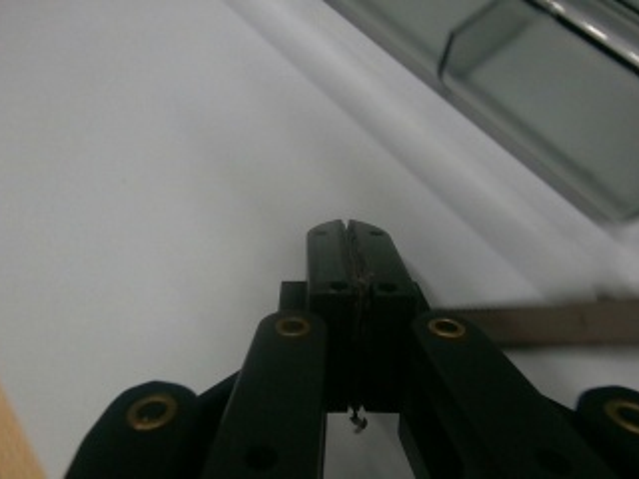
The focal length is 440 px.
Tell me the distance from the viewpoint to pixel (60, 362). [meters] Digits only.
0.108
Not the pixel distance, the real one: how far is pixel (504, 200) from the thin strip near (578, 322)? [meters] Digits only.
0.036
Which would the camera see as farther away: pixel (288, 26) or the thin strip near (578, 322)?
pixel (288, 26)
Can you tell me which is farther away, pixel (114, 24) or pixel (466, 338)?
pixel (114, 24)
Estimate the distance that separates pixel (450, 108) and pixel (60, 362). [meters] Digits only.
0.129
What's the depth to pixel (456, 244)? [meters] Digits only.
0.117
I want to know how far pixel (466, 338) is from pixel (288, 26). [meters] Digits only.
0.121
